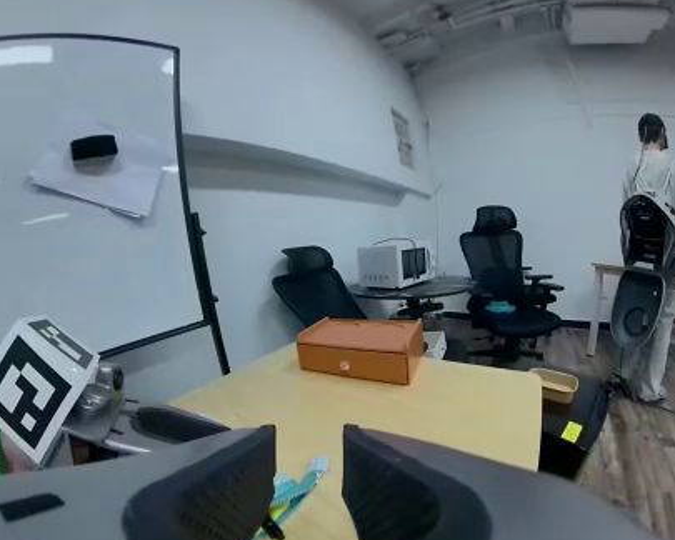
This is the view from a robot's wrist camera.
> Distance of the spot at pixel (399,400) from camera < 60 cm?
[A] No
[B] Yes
B
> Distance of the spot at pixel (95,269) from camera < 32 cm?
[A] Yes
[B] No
B
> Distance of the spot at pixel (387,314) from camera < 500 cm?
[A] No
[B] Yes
B
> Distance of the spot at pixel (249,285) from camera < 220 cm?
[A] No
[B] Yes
B
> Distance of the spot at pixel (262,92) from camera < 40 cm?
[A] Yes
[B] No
B
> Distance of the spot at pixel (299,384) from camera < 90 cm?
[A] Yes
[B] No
A
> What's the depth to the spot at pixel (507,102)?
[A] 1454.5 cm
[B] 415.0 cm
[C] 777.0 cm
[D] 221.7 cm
D
